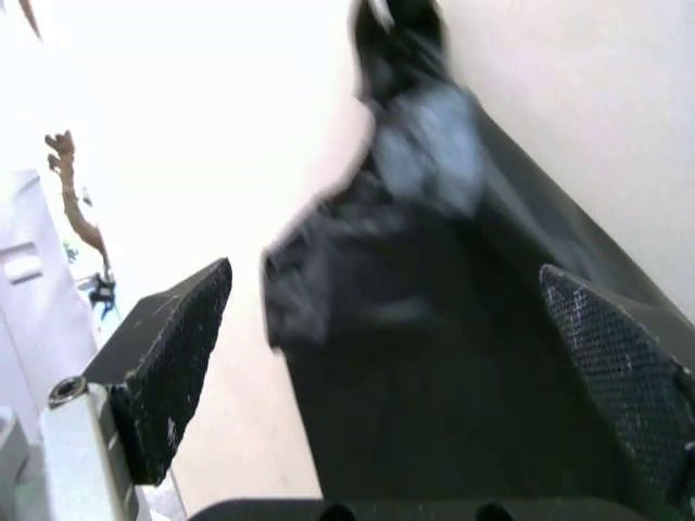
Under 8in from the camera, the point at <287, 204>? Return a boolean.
false

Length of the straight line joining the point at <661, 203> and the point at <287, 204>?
about 10.7in

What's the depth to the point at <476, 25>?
about 9.0in

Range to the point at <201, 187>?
about 15.5in

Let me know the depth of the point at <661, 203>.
about 7.9in

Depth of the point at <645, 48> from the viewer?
about 7.5in

